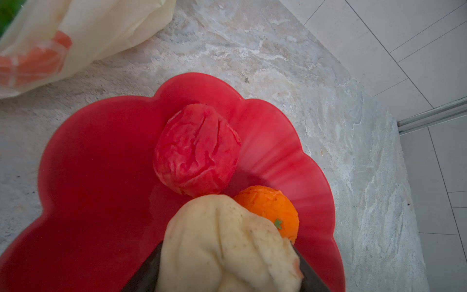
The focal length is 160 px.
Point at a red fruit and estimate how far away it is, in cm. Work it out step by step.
Pixel: (197, 149)
Edge pixels: (161, 133), (235, 170)
Apparent size = √((235 − 161)² + (170 − 133)²) = 83 px
Real size ≈ 6.3 cm
Distance = focal length × real size ÷ apparent size = 160 × 6.3 ÷ 83 = 12.1 cm
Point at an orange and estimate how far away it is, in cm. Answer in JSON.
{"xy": [270, 210], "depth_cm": 12.4}
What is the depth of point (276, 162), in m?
0.18
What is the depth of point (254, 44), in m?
0.29
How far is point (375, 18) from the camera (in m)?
0.38
